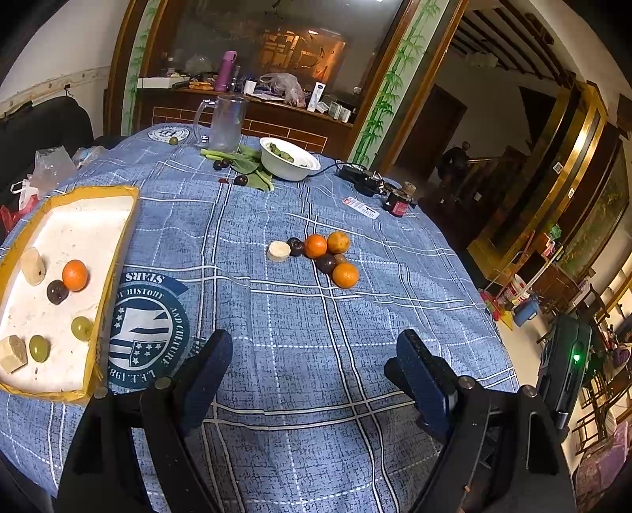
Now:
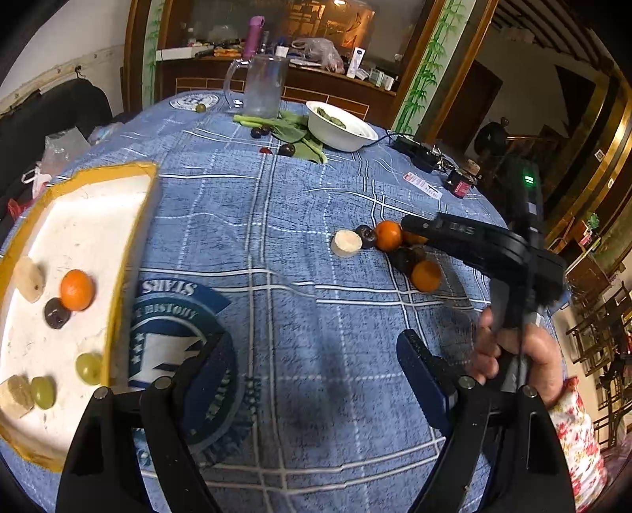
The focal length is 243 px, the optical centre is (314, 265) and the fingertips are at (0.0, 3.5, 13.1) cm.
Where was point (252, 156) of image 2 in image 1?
[212, 185]
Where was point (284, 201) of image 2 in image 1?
[232, 219]
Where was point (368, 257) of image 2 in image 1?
[297, 261]
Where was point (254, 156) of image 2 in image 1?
[214, 185]
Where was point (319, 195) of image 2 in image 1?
[260, 215]
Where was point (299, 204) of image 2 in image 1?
[244, 222]
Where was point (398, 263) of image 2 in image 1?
[322, 266]
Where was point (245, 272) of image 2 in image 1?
[199, 267]
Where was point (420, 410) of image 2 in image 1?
[336, 377]
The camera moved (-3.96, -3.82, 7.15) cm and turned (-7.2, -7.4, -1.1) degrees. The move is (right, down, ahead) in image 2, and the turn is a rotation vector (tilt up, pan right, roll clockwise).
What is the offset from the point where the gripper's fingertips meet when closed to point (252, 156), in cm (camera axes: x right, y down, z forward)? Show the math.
Match in image 1: (212, 185)
Lens distortion: too large to triangulate
Depth ≈ 30.4 cm
Right of the camera ≈ -8.5 cm
Down from the camera ≈ -15.1 cm
Offset = (right, down, depth) - fingertips = (-8.5, -15.1, 30.4) - (0.0, 3.5, 13.1) = (-8.5, -18.6, 17.3) cm
Between the fingers? no
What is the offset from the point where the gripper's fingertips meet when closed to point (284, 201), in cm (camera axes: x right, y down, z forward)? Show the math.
Match in image 1: (232, 219)
Lens distortion: too large to triangulate
Depth ≈ 26.0 cm
Right of the camera ≈ -3.4 cm
Down from the camera ≈ -7.2 cm
Offset = (right, down, depth) - fingertips = (-3.4, -7.2, 26.0) - (0.0, 3.5, 13.1) = (-3.4, -10.7, 12.9) cm
Between the fingers? no
